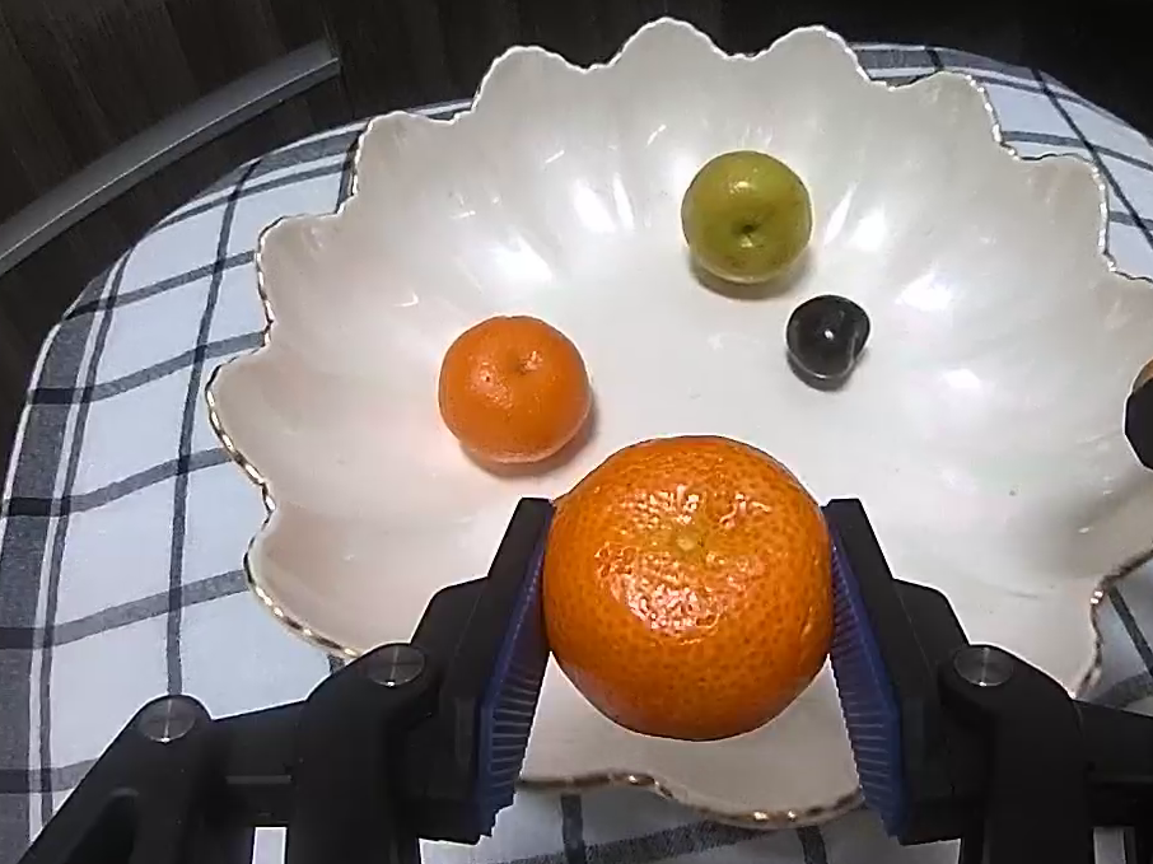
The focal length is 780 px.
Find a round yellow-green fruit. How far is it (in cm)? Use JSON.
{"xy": [745, 216], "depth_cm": 26.6}
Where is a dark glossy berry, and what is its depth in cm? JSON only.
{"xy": [825, 341], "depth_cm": 25.0}
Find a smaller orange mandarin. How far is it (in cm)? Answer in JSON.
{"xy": [516, 388], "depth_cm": 22.2}
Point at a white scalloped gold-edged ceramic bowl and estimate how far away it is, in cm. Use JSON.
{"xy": [965, 169], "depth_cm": 27.7}
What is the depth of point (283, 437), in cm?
19.8
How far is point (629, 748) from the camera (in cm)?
15.3
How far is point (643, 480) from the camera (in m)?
0.103
